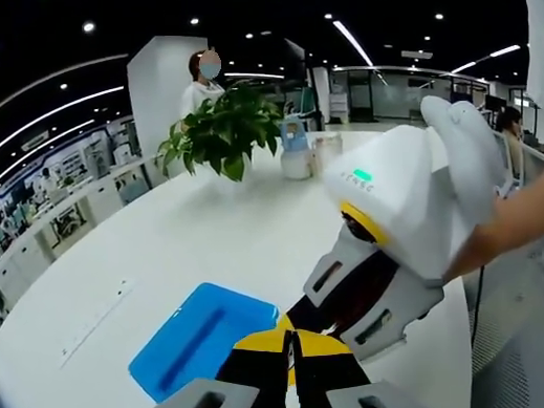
In terms of distance to the camera, between the point at column 195, row 141 and the point at column 334, row 319 the larger belongs to the point at column 195, row 141.
Seen from the camera, the potted plant @ column 221, row 132 lies at a depth of 20.1 inches.
The direct distance between the potted plant @ column 221, row 132 and the point at column 195, row 141 works out to 3.9 inches.
